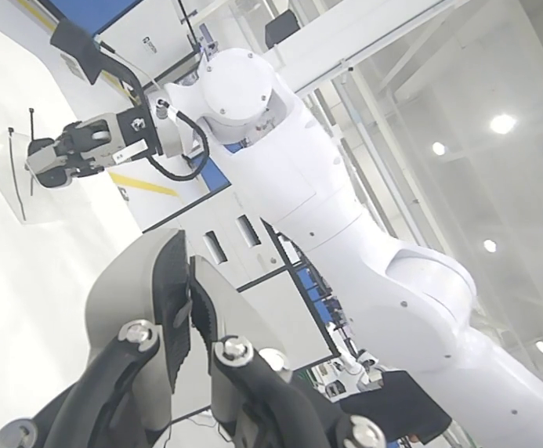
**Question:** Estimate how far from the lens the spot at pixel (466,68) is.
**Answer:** 4.05 metres

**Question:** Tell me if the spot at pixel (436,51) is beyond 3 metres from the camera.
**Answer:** Yes

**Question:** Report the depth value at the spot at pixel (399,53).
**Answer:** 4.68 metres

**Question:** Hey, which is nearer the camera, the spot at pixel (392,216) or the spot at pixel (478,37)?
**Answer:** The spot at pixel (478,37)

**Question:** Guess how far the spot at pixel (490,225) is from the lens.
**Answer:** 4.63 metres

